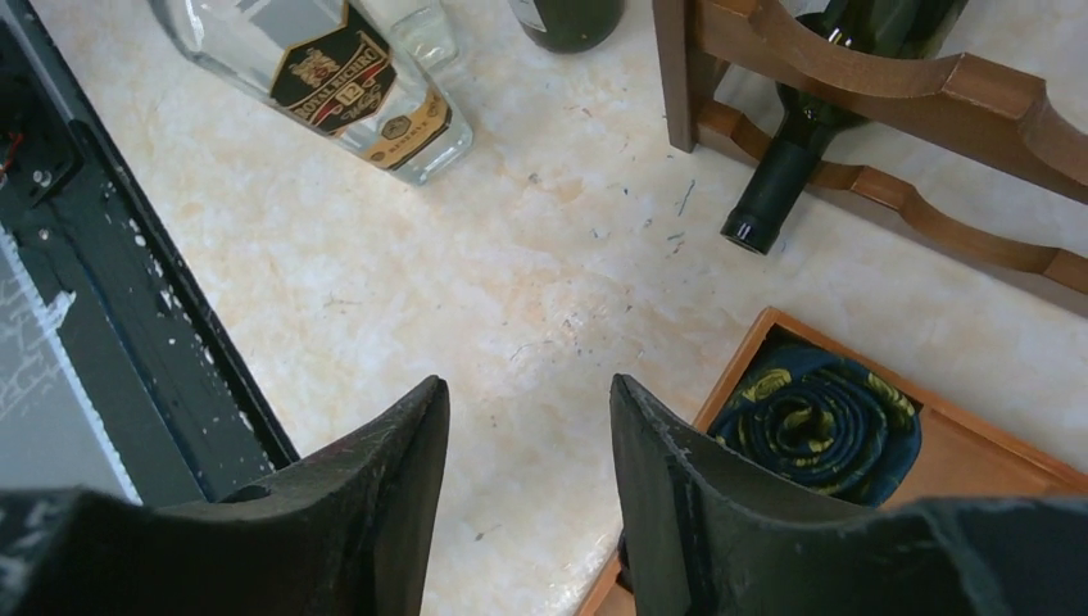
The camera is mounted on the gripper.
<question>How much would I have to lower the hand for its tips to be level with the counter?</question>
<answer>Approximately 21.3 centimetres</answer>
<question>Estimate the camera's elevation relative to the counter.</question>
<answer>Approximately 35.8 centimetres</answer>
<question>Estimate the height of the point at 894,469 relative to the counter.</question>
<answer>Approximately 5.8 centimetres</answer>
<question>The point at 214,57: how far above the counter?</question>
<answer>Approximately 18.3 centimetres</answer>
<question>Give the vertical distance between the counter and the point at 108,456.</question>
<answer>Approximately 0.0 centimetres</answer>
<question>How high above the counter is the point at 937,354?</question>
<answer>Approximately 0.0 centimetres</answer>
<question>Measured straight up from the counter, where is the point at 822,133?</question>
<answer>Approximately 4.7 centimetres</answer>
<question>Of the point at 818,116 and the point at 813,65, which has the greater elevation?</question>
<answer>The point at 813,65</answer>
